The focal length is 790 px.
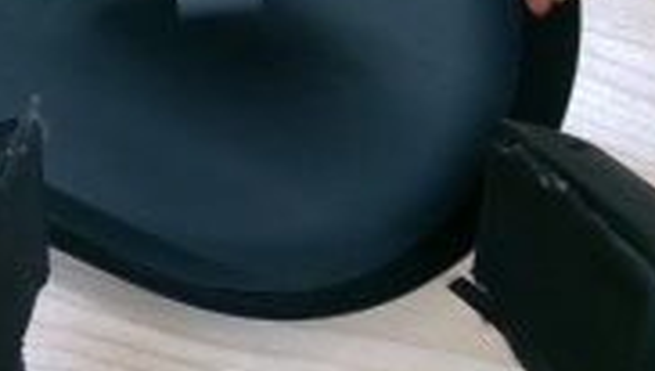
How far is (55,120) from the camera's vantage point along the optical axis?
0.679ft

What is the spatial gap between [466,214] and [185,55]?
0.302 ft

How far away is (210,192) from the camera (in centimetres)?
21.8

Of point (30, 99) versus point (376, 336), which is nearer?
point (30, 99)

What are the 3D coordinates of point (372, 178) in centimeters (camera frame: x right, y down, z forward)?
(1.2, -0.2, 23.0)

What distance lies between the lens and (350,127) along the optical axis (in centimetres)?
22.7

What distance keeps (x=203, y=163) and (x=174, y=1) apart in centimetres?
4.6

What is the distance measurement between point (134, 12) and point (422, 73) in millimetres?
84

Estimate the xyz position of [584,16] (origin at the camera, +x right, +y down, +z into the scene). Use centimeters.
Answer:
(7.5, -5.1, 24.6)

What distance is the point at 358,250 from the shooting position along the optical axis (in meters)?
0.229

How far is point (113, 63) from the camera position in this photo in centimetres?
21.0

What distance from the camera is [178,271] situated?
0.712 ft

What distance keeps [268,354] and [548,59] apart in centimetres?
11.2

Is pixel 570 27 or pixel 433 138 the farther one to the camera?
pixel 433 138

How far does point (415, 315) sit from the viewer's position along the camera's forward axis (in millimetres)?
236

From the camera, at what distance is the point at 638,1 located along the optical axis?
25.0cm

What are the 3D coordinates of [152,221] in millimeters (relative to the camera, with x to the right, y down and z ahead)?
(-49, 10, 215)

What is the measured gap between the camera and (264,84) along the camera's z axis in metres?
0.221
